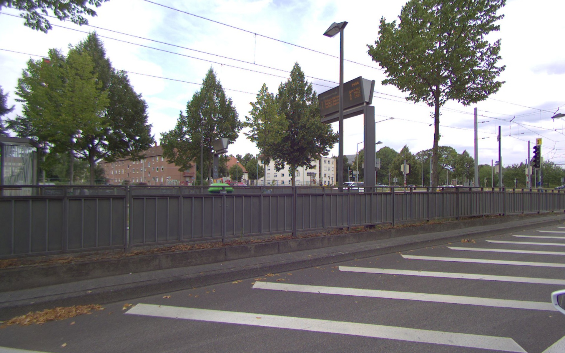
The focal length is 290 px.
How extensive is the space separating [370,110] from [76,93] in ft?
42.7

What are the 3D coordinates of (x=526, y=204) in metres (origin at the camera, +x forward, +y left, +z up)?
(11.09, -9.28, -0.94)

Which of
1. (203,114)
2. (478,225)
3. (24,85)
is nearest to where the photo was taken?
(478,225)

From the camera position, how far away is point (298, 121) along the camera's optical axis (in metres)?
31.7

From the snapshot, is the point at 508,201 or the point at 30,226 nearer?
the point at 30,226

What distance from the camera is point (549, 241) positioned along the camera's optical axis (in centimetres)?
697

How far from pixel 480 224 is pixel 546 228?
220 cm

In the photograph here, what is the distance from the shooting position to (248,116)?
18.2 meters

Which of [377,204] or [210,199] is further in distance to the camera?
[377,204]

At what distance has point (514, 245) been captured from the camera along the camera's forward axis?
6.63 metres

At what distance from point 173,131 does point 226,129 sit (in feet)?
16.4

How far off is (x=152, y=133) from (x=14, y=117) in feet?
29.4

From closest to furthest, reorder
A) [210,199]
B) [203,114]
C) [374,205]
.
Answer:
1. [210,199]
2. [374,205]
3. [203,114]

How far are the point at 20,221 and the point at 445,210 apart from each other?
9.18 meters

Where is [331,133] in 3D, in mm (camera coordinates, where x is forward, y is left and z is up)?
(34832, -5621, 5183)

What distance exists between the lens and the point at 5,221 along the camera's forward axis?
3.52 m

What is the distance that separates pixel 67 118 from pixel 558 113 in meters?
23.0

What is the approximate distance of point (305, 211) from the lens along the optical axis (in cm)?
579

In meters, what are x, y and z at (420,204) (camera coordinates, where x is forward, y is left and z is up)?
(7.70, -3.62, -0.66)

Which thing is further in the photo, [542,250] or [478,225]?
[478,225]

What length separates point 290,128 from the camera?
107ft

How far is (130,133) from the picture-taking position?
927 inches

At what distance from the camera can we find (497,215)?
31.4ft
